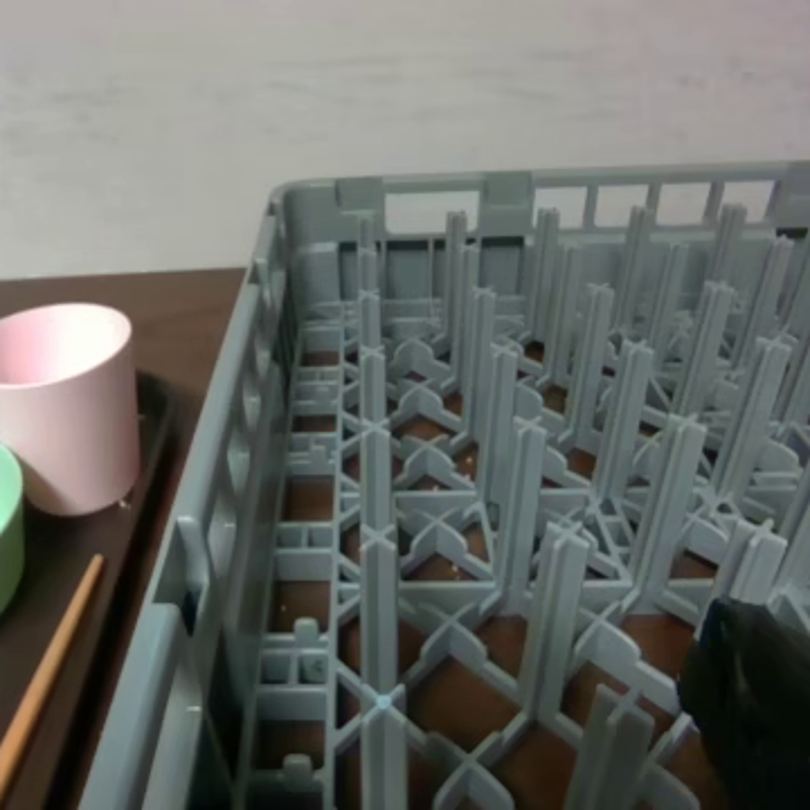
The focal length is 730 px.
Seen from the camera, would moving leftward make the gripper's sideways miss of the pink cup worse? No.
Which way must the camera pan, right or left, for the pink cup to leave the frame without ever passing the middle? Right.
